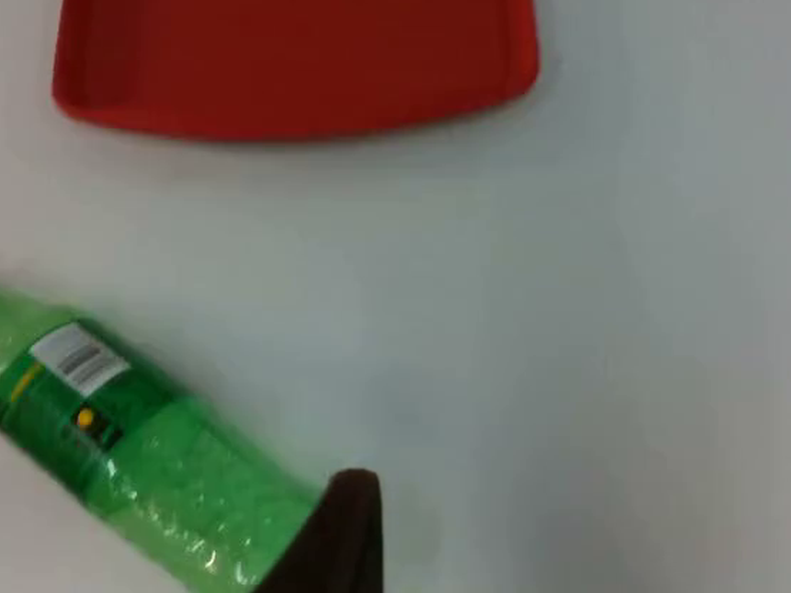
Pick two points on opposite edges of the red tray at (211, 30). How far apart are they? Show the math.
Actual size ≈ 24.8 cm
Edges: (60, 31), (535, 31)
Apparent size = 535 − 60 = 475 px
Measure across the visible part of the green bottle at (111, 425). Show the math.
Actual size ≈ 5.6 cm
Edges: (65, 485), (156, 368)
Apparent size = √((156 − 65)² + (485 − 368)²) = 148 px
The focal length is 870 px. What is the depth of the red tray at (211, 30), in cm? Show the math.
Distance from the camera = focal length × actual size ÷ apparent size = 870 × 24.8 ÷ 475 = 45.4 cm
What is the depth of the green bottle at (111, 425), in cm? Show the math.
Distance from the camera = focal length × actual size ÷ apparent size = 870 × 5.6 ÷ 148 = 32.9 cm
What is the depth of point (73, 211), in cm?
43.4
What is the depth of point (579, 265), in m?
0.408
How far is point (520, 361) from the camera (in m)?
0.393
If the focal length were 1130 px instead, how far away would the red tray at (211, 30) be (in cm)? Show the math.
Distance from the camera = focal length × actual size ÷ apparent size = 1130 × 24.8 ÷ 475 = 59.0 cm
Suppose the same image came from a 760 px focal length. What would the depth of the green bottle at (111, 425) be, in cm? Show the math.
Distance from the camera = focal length × actual size ÷ apparent size = 760 × 5.6 ÷ 148 = 28.8 cm
